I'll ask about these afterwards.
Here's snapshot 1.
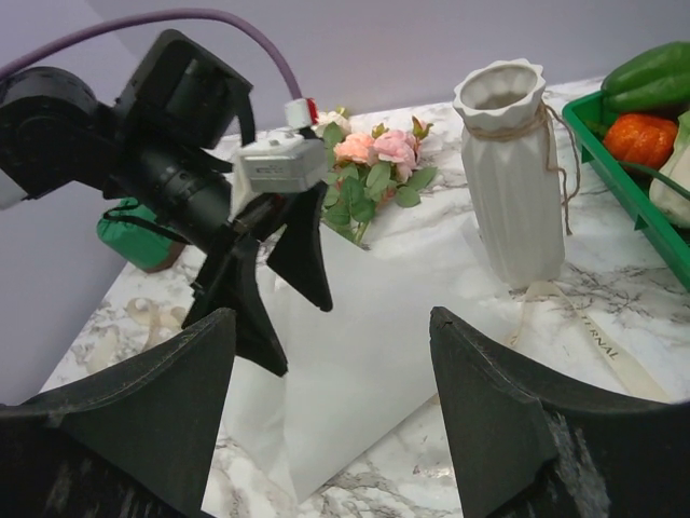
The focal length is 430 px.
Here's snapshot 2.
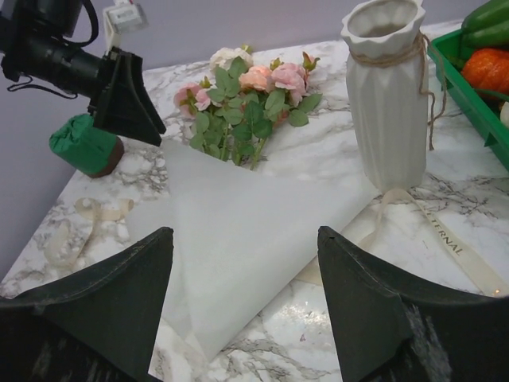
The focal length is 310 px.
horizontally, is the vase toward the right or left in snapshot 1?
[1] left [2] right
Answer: 2
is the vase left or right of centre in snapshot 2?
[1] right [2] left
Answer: 1
